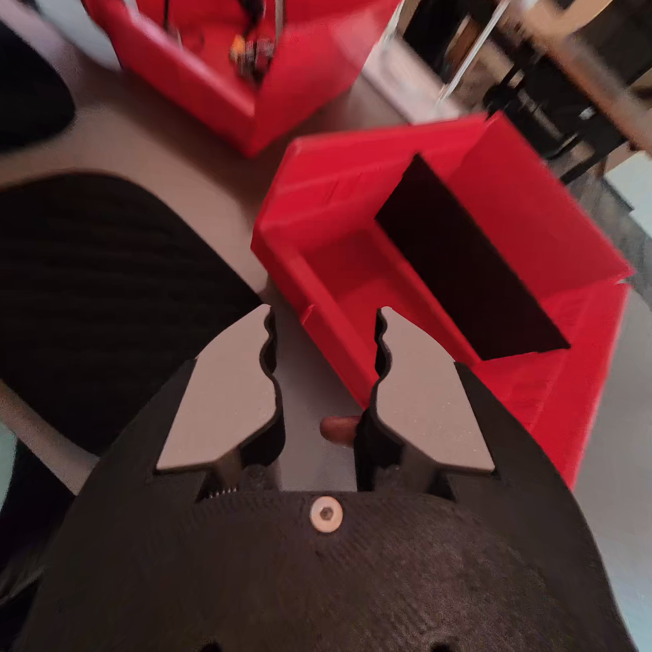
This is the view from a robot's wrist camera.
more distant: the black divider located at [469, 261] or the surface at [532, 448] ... black divider located at [469, 261]
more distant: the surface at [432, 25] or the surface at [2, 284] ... surface at [432, 25]
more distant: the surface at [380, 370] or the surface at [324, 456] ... surface at [324, 456]
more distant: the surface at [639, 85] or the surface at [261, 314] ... surface at [639, 85]
